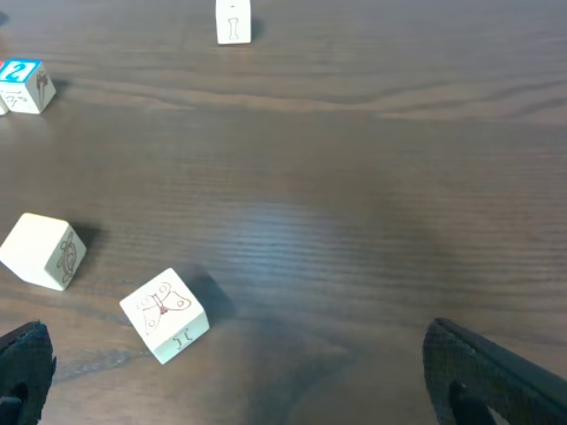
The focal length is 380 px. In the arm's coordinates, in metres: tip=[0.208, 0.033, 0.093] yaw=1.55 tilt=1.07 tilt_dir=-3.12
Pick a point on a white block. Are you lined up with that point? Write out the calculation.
White block: pixel (162, 308)
Spot straight below the gripper: (244, 417)
Error right in the image: about -0.038 m
Error up in the image: about 0.041 m
Image right, in the arm's axes = (cos(yaw), sin(yaw)) = (cos(1.55), sin(1.55)) = (0.021, 1.000)
Image up, in the arm's axes = (-sin(yaw), cos(yaw)) = (-1.000, 0.021)
Move = error right * image right + error up * image up = -0.038 * (0.021, 1.000) + 0.041 * (-1.000, 0.021) = (-0.042, -0.037) m
New position = tip + move = (0.208, 0.033) + (-0.042, -0.037) = (0.166, -0.004) m
Length of the move = sqrt((-0.042)^2 + (-0.037)^2) = 0.056 m
Lined up (within 0.02 m)? 0.056 >= 0.02, so no
